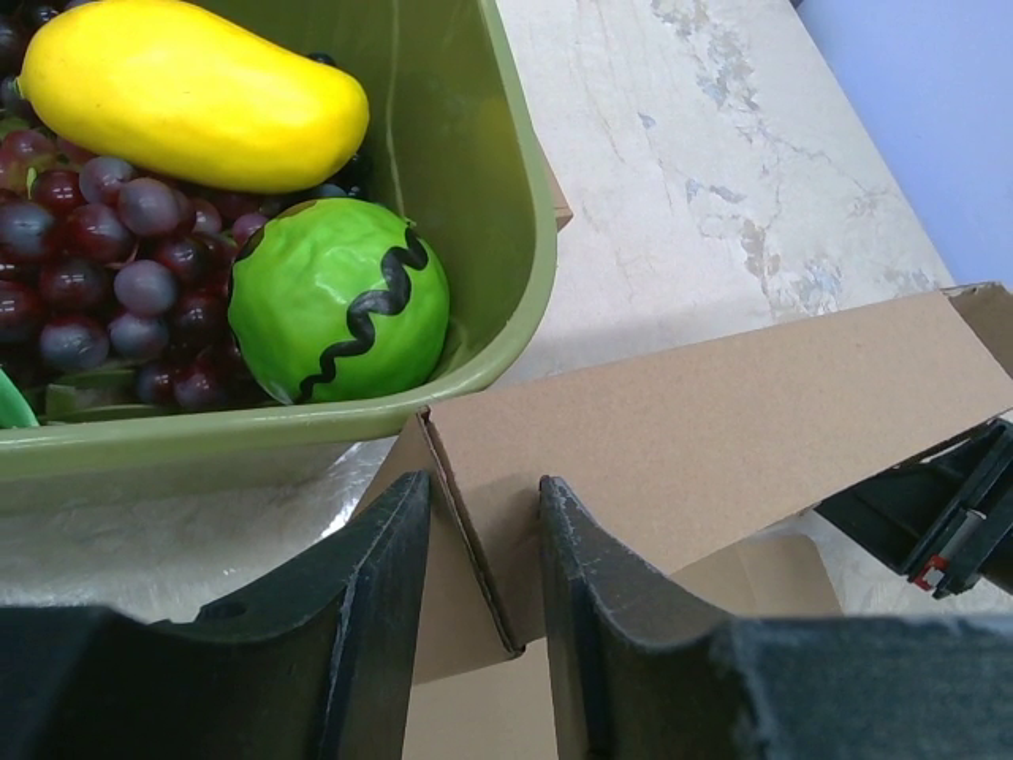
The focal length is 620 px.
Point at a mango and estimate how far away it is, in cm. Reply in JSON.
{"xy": [190, 95], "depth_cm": 22.2}
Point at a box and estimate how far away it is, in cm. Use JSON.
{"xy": [713, 428], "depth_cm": 17.9}
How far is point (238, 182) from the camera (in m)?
0.246
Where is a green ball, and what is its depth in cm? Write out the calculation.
Location: (341, 301)
Edge pixels: (229, 309), (448, 289)
Size in the image = sqrt((448 - 229)^2 + (309 - 289)^2) = 220 px
Real size ≈ 7.7 cm
Depth = focal length * real size / size in the image = 620 * 7.7 / 220 = 21.7 cm
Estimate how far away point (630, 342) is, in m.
0.426
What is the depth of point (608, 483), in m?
0.156
